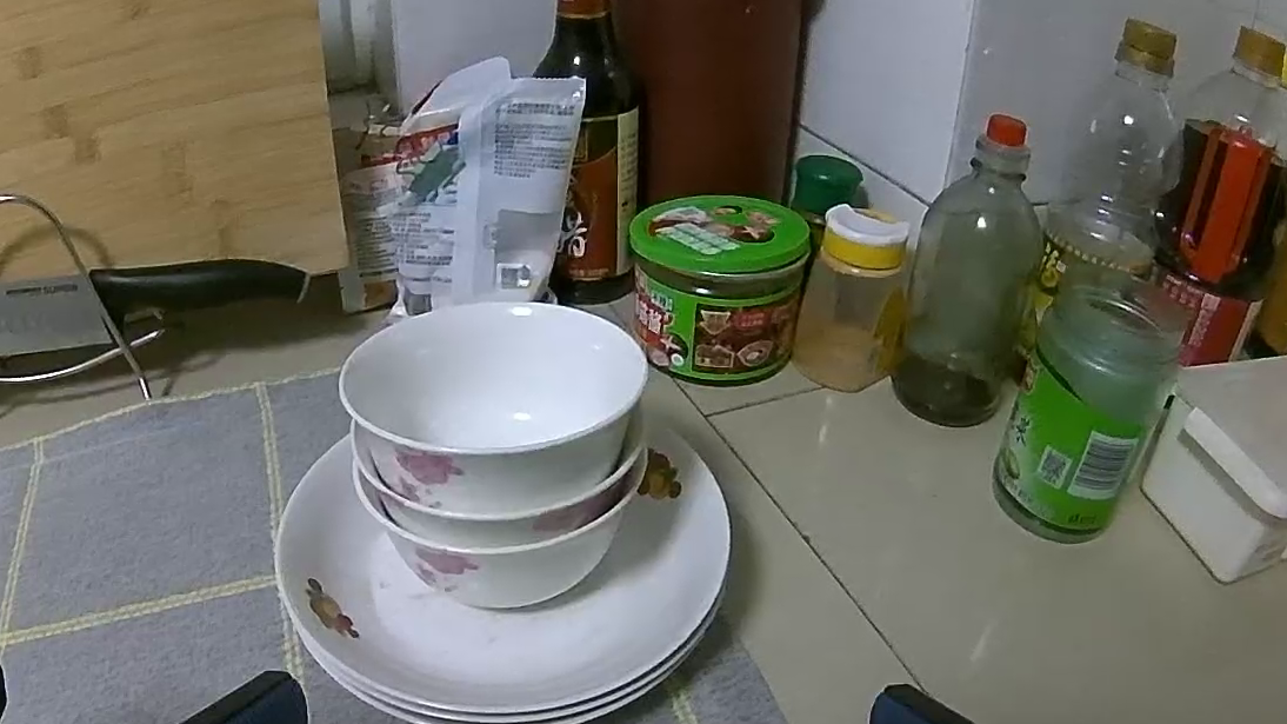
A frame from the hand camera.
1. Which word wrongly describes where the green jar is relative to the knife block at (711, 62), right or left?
left
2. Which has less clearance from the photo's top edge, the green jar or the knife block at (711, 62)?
the knife block
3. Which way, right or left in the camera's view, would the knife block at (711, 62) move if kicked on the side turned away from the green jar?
right
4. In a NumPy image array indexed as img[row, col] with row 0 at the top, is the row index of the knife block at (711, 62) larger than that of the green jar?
no
